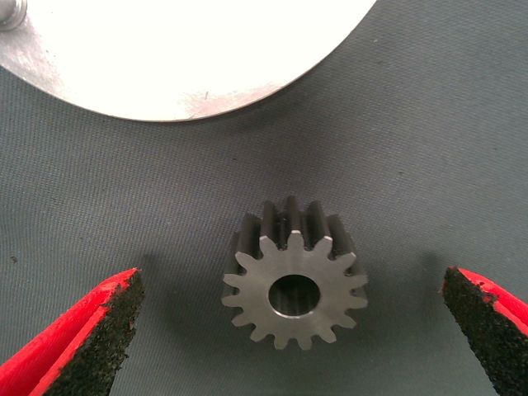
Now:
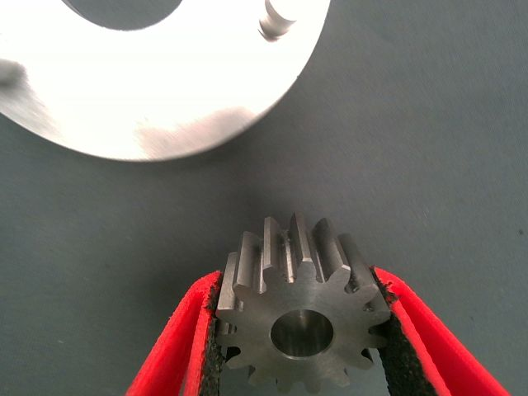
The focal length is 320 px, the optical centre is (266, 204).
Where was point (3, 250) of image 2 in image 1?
[32, 238]
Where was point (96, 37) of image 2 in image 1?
out of view
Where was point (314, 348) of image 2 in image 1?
on the gripper
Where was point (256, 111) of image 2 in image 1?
[328, 41]
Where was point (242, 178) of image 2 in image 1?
[307, 140]
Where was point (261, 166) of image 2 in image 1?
[333, 122]
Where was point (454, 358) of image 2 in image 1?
on the gripper
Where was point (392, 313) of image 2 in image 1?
on the gripper
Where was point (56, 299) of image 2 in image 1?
hidden
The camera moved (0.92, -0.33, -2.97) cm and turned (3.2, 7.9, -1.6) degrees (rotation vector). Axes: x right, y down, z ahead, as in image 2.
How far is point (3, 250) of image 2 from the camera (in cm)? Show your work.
In image 1: (32, 238)
Lens distortion: small
Without the rotation = (32, 238) rotated by (-3.2, -7.9, 1.6) degrees = (-47, 254)
Parallax in x = -47 - 3 = -50 px
Pixels from centre = -47 - 266 = -313 px
Depth = (focal length * move right - pixels from centre * move ahead) / parallax = (320 * 0.92 - (-313) * (-2.97)) / (-50) = (294.4 - 929.61) / (-50) = -635.21 / (-50) = 12.7 cm
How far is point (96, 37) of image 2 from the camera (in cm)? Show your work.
In image 1: out of view, so can't triangulate
Estimated depth ~ 10.0 cm
